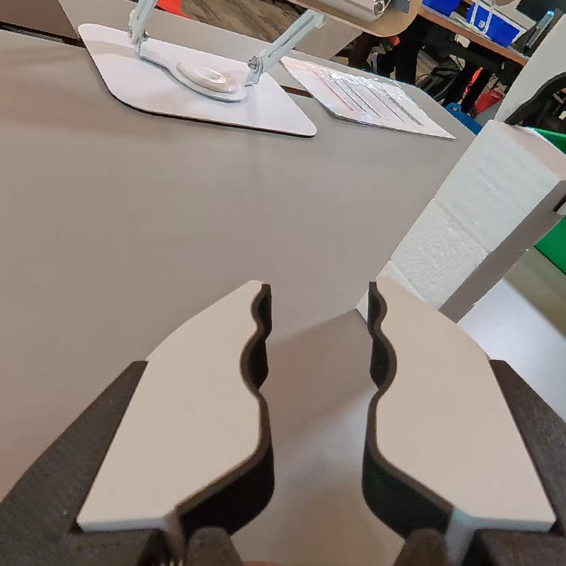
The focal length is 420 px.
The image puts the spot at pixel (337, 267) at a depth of 0.334 meters.
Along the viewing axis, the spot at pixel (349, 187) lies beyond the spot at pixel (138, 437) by 0.367 meters.
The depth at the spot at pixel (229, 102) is 0.474 meters.
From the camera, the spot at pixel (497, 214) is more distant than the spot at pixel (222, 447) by 0.135 meters.
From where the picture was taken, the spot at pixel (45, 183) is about 0.286 meters away.
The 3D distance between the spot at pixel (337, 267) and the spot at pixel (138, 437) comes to 0.269 meters.
